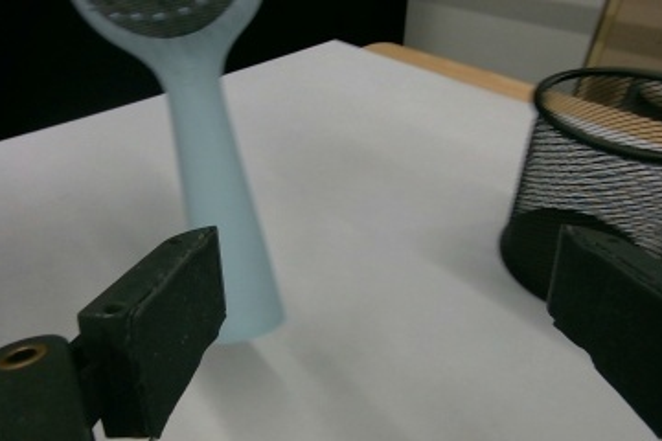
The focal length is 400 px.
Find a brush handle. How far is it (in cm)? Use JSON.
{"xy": [216, 188], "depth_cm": 14.5}
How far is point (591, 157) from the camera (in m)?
0.160
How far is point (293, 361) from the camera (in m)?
0.193
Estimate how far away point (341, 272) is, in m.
0.235
